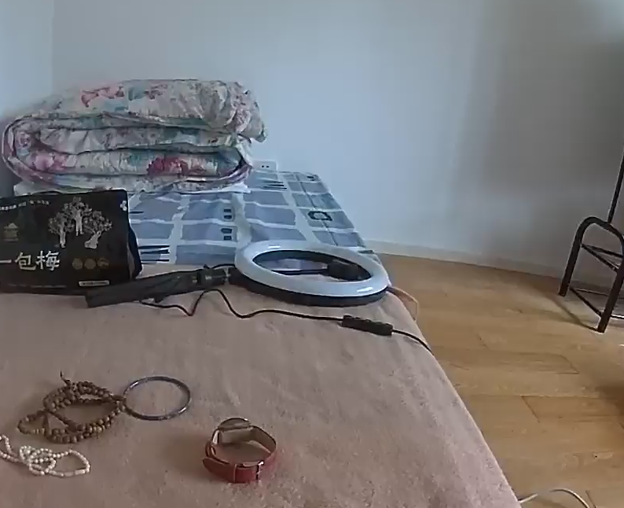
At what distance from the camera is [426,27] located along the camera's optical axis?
1.73 meters

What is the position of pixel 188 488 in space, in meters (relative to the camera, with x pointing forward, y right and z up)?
(0.346, -0.099, -0.186)

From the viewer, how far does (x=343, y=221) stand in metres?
1.23

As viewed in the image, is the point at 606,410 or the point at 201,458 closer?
the point at 201,458

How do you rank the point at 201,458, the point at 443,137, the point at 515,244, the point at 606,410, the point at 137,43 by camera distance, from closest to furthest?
the point at 201,458 < the point at 606,410 < the point at 137,43 < the point at 443,137 < the point at 515,244

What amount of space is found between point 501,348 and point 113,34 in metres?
1.71

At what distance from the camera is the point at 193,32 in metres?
1.63

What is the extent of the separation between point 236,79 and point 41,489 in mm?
1630

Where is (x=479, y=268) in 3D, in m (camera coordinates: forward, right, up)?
(2.052, 0.734, -0.037)

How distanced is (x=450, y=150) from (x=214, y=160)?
1.02 m

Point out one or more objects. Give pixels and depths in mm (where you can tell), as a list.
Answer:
- wooden floor (570, 380): 1253 mm
- white ring light (313, 271)

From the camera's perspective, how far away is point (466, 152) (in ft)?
6.29

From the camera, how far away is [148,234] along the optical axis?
3.220 ft

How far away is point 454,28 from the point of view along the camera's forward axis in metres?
1.74

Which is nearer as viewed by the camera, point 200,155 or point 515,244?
point 200,155

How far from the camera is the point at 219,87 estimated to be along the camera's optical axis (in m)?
1.28

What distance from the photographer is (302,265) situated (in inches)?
34.58

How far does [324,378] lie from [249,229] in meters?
0.59
